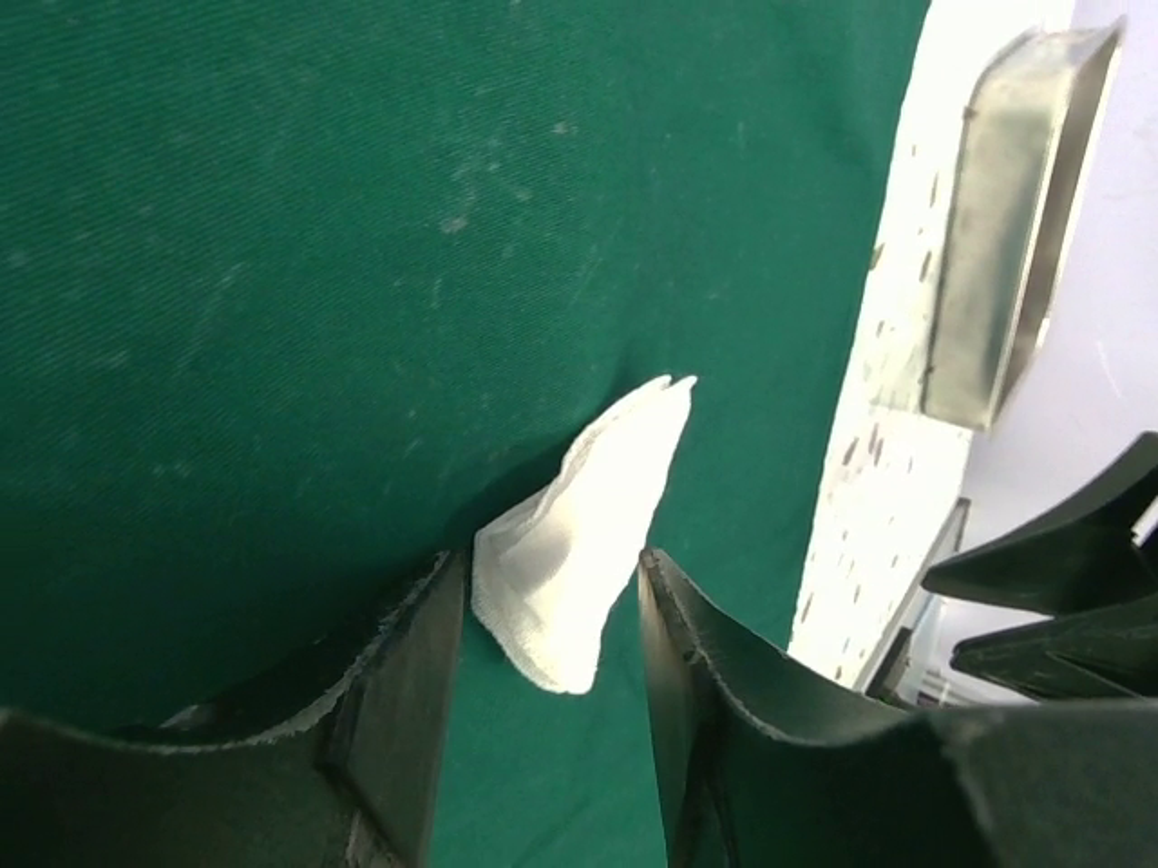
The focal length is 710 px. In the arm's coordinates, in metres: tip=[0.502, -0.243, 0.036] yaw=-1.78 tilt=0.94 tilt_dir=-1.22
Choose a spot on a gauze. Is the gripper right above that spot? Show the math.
Gauze: pixel (588, 527)
Where the gripper would land: (534, 547)
Error right in the picture ≈ 0.017 m
Error up in the picture ≈ -0.002 m
Picture right, in the arm's axes = (cos(yaw), sin(yaw)) = (cos(-1.78), sin(-1.78)) = (-0.208, -0.978)
Picture up, in the arm's axes = (-sin(yaw), cos(yaw)) = (0.978, -0.208)
Move = error right × picture right + error up × picture up = 0.017 × (-0.208, -0.978) + (-0.002) × (0.978, -0.208) = (-0.005, -0.016) m
New position = tip + move = (0.502, -0.243) + (-0.005, -0.016) = (0.497, -0.259) m
Length of the move = √((-0.005)² + (-0.016)²) = 0.017 m
Lined up (within 0.02 m)? 0.017 < 0.02, so yes
